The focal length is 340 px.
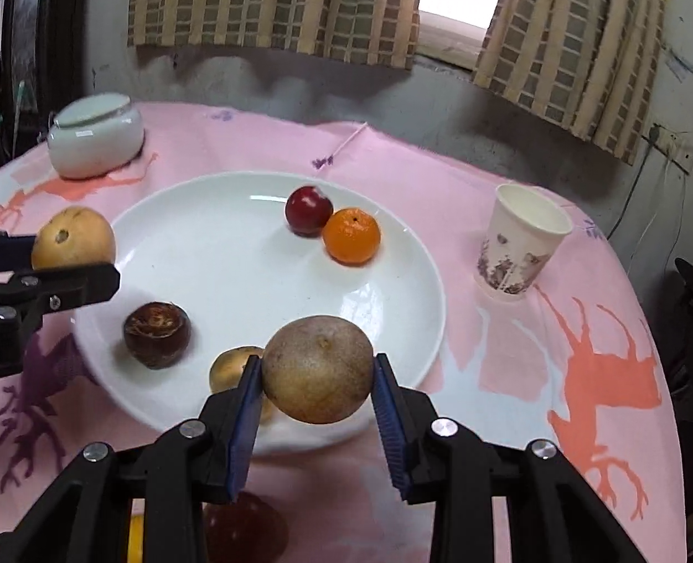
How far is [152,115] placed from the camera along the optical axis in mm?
456

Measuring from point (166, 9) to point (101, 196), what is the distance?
0.807m

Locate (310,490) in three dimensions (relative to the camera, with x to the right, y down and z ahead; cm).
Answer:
(-1.7, 10.8, 15.1)

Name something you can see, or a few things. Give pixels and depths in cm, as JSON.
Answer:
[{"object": "round brown fruit", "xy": [317, 368], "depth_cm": 10.5}, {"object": "red plum", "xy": [307, 210], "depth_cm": 27.3}, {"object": "plate", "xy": [235, 270], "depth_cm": 24.9}, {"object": "dark brown fruit", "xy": [156, 335], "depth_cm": 16.6}]

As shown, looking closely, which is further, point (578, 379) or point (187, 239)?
point (187, 239)

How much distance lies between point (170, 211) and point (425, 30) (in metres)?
0.804

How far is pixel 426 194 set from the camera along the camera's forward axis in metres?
0.378

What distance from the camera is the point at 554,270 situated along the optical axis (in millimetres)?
320

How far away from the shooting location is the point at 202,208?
280 millimetres

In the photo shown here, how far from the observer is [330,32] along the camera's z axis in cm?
65.0

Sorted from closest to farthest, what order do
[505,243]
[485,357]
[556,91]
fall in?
[485,357] → [505,243] → [556,91]

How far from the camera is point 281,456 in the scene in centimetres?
16.1

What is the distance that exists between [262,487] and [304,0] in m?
0.832

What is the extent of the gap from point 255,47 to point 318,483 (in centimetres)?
104.4

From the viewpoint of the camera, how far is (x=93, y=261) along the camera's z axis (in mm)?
122

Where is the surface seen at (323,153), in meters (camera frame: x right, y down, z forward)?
(-0.028, -0.163, 0.412)

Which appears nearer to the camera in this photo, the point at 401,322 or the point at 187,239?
the point at 401,322

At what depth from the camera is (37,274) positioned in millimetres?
88
